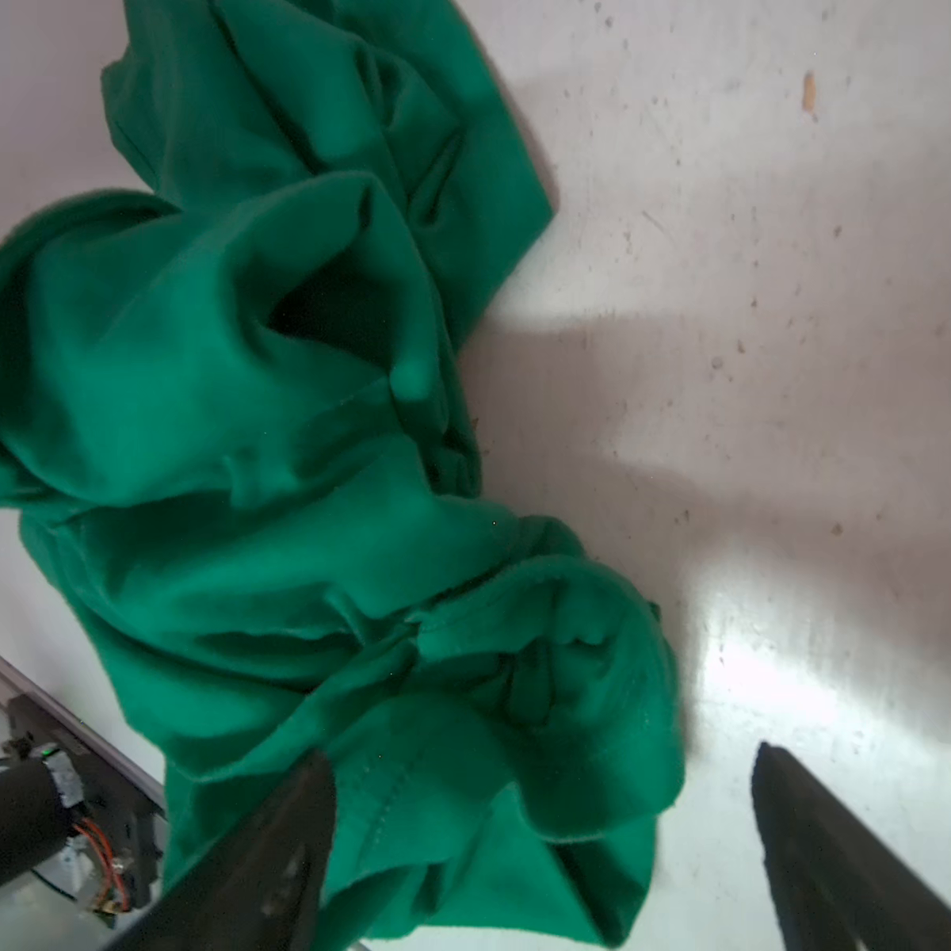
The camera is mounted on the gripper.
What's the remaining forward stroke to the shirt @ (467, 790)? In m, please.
Approx. 0.019 metres
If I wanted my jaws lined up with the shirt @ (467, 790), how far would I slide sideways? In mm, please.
Left: 16 millimetres
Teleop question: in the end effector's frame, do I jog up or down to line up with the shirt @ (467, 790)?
Down
